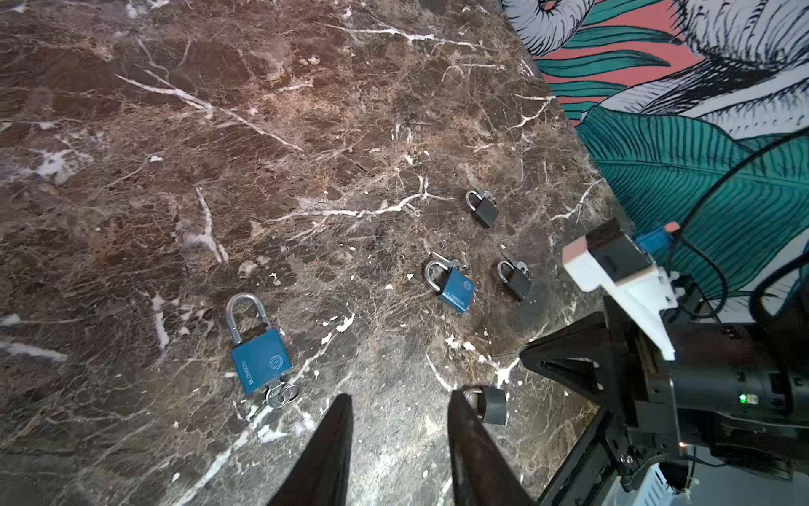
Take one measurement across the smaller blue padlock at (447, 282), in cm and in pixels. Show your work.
Actual size ~ 3.5 cm
Endpoints: (437, 292), (460, 272)
Size in the image = sqrt((460 - 437)**2 + (292 - 272)**2) = 30 px
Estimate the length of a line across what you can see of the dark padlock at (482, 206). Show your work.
Actual size ~ 4.9 cm
Endpoints: (475, 191), (492, 225)
Size in the image = sqrt((492 - 475)**2 + (225 - 191)**2) = 38 px
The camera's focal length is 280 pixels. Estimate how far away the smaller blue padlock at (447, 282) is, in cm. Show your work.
Distance = focal length * actual size / size in the image = 280 * 3.5 / 30 = 32.7 cm
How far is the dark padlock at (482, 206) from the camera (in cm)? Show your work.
Distance = focal length * actual size / size in the image = 280 * 4.9 / 38 = 36.1 cm
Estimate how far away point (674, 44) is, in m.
0.461
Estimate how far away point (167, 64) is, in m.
0.283
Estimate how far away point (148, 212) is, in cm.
24.0
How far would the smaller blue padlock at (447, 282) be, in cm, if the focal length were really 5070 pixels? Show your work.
Distance = focal length * actual size / size in the image = 5070 * 3.5 / 30 = 591.5 cm
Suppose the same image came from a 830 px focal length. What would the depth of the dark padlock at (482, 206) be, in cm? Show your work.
Distance = focal length * actual size / size in the image = 830 * 4.9 / 38 = 107.0 cm
